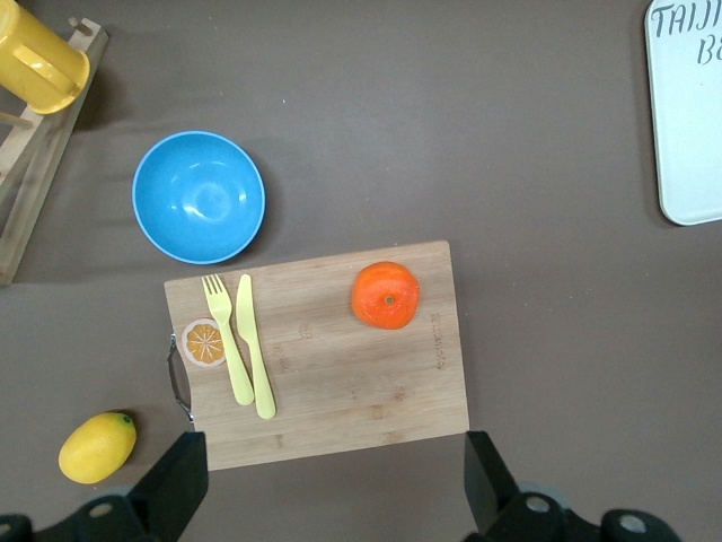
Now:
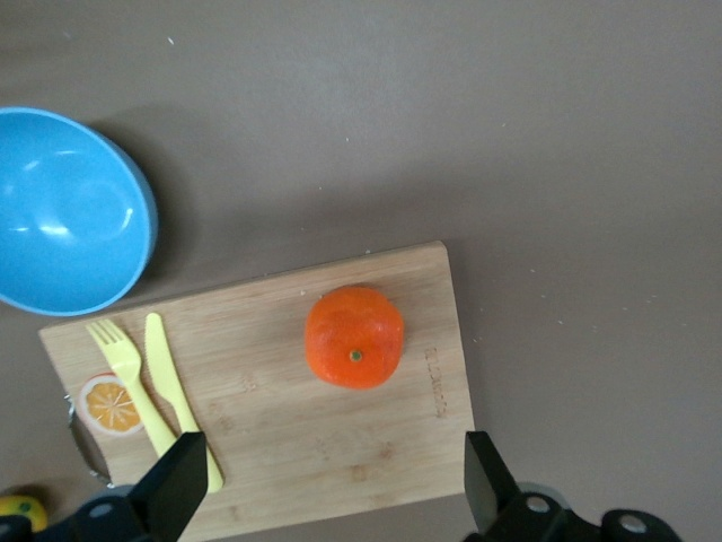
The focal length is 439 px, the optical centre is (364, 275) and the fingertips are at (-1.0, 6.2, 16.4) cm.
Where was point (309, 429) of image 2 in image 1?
[344, 372]
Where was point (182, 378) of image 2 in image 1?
[258, 325]
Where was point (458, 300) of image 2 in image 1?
[455, 281]
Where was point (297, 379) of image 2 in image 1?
[340, 331]
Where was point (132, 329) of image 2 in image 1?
[229, 285]
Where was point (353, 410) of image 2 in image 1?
[377, 359]
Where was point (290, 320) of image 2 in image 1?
[340, 286]
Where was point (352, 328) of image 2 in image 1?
[388, 282]
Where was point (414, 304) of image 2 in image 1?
[425, 280]
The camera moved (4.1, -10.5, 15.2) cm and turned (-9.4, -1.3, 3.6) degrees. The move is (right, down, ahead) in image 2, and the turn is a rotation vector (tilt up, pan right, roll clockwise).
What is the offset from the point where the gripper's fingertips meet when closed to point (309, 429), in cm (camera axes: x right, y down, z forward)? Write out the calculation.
Match in image 1: (344, 372)
Lens distortion: small
Without the rotation = (344, 372) rotated by (9.4, 1.3, -3.6) degrees = (358, 299)
Parallax in y = 299 - 429 = -130 px
Pixels from centre = 299 - 275 = 24 px
Depth = (focal length * move down - pixels from centre * move ahead) / parallax = (439 * (-10.5) - 24 * 15.2) / (-130) = (-4609.5 - 364.8) / (-130) = -4974.3 / (-130) = 38.3 cm
Right of the camera = (x - centre x) * depth / focal length = (309 - 364) * 38.3 / 439 = -4.8 cm
Down from the camera = (y - centre y) * depth / focal length = (429 - 275) * 38.3 / 439 = 13.4 cm
Offset = (right, down, depth) - fingertips = (-4.8, 13.4, 38.3) - (-1.0, 6.2, 16.4) = (-3.8, 7.2, 21.9) cm
Between the fingers? no
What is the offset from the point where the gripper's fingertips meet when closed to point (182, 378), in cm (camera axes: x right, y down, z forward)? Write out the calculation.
Match in image 1: (258, 325)
Lens distortion: small
Without the rotation = (258, 325) rotated by (9.4, 1.3, -3.6) degrees = (270, 259)
Parallax in y = 259 - 378 = -119 px
Pixels from centre = 259 - 275 = -16 px
Depth = (focal length * move down - pixels from centre * move ahead) / parallax = (439 * (-10.5) - (-16) * 15.2) / (-119) = (-4609.5 - (-243.2)) / (-119) = -4366.3 / (-119) = 36.7 cm
Right of the camera ≈ -15.4 cm
Down from the camera ≈ 8.7 cm
Offset = (right, down, depth) - fingertips = (-15.4, 8.7, 36.7) - (-1.0, 6.2, 16.4) = (-14.4, 2.5, 20.3) cm
Between the fingers? no
